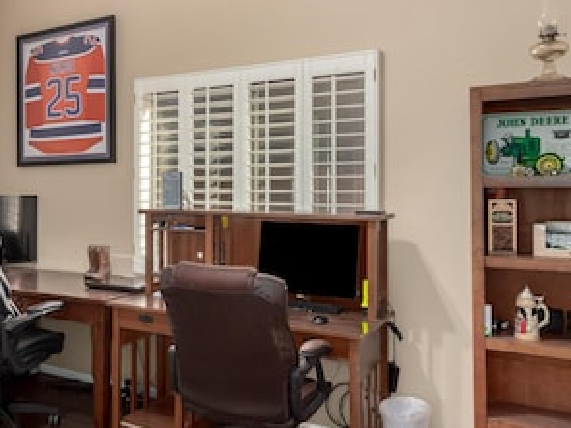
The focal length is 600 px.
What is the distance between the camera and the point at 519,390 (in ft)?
10.1

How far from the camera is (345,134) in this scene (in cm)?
332

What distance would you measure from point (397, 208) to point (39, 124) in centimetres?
262

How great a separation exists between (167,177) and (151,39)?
40.5 inches

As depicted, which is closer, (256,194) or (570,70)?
(570,70)

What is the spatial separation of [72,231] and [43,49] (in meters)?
1.37

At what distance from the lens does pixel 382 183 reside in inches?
129

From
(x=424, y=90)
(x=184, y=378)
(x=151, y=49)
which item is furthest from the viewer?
(x=151, y=49)

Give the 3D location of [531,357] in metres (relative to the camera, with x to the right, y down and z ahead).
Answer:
(1.07, 0.64, 3.06)

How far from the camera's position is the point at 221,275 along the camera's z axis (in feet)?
7.60

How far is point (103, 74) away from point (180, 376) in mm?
2285

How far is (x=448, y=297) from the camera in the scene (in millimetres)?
3220

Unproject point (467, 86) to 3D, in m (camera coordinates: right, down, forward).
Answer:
(0.85, -0.63, 3.12)

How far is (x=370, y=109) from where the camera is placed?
3.25 meters

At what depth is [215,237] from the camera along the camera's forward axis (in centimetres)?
341

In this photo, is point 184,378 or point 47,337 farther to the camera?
point 47,337

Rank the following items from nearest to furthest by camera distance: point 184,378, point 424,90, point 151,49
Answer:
point 184,378, point 424,90, point 151,49

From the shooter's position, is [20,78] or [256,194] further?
[20,78]

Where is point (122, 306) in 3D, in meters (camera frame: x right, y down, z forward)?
(-0.85, 0.49, 3.10)

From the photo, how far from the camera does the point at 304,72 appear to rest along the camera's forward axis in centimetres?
338

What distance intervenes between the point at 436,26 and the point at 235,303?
178 centimetres

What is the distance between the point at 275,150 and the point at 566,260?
1473 mm

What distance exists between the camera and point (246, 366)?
2405 mm
